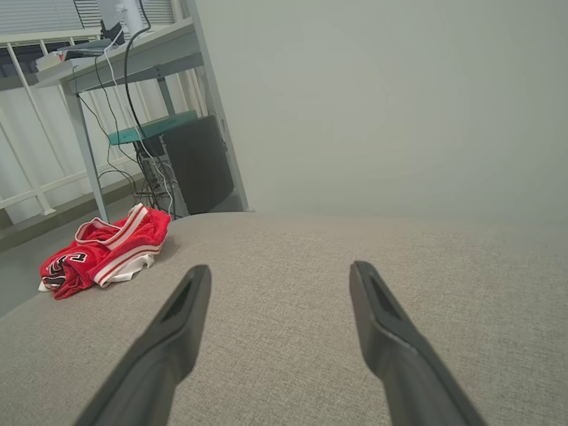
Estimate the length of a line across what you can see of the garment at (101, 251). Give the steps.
Actual size ≈ 18.6 cm
Edges: (40, 272), (166, 231)
Size in pixels = sqrt((166 - 40)^2 + (272 - 231)^2) = 133 px
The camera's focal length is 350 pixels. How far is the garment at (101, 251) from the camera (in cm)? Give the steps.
Depth = focal length * actual size / size in pixels = 350 * 18.6 / 133 = 48.9 cm
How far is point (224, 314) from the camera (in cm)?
34.8
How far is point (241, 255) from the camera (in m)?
0.457
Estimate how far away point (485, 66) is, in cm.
57.8
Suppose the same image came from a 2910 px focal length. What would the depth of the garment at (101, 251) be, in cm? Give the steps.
Depth = focal length * actual size / size in pixels = 2910 * 18.6 / 133 = 407.0 cm
